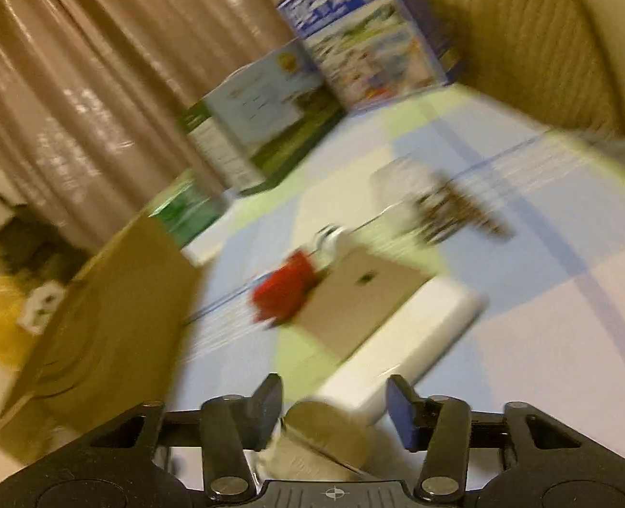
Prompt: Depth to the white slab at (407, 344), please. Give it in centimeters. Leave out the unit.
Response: 20.1

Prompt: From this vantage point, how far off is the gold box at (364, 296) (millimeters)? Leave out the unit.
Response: 272

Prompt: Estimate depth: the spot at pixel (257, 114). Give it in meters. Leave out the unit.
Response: 0.589

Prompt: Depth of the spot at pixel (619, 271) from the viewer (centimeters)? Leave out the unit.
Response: 15.9

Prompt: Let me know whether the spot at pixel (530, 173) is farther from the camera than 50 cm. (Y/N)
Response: N

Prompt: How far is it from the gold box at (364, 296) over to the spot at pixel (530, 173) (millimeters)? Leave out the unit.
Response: 185

